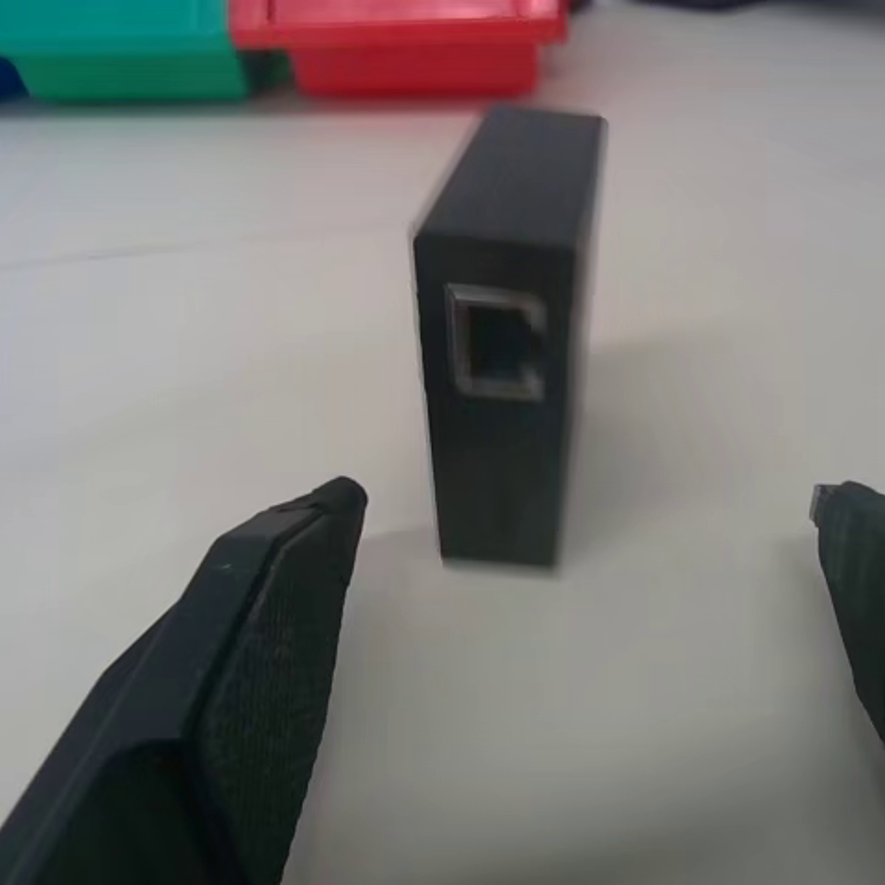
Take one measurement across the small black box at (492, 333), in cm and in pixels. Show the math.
Actual span ≈ 2.0 cm
Opposite edges: (417, 326), (581, 343)
Span in the image = √((581 - 417)² + (343 - 326)²) = 165 px
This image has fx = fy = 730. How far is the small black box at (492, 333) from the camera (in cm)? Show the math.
Depth = focal length × actual span / span in the image = 730 × 2.0 / 165 = 8.8 cm
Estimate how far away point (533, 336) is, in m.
0.089
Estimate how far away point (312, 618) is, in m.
0.080
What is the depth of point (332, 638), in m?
0.087
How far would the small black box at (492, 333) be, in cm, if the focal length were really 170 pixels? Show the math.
Depth = focal length × actual span / span in the image = 170 × 2.0 / 165 = 2.1 cm
